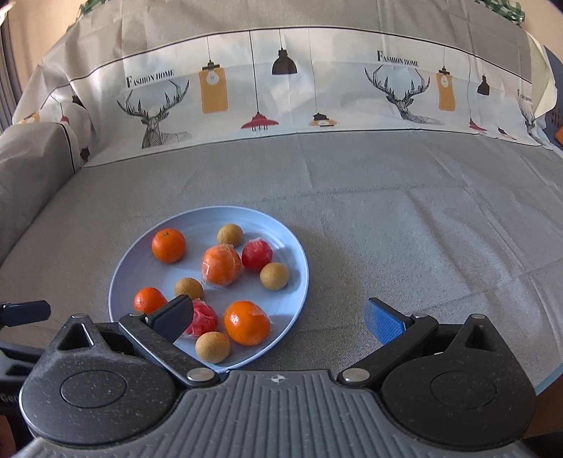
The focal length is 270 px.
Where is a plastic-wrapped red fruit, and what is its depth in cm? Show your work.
Location: (257, 255)
Edge pixels: (243, 265), (268, 244)
Apparent span = √((268 − 243)² + (265 − 244)²) = 33 px
True span ≈ 3.2 cm
Depth = focal length × true span / apparent span = 270 × 3.2 / 33 = 26.2 cm
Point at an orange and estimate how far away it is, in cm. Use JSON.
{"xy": [245, 322], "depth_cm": 19.5}
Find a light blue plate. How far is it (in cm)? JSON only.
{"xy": [137, 271], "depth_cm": 26.0}
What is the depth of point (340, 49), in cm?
49.8
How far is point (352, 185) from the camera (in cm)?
36.7
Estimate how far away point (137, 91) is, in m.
0.51
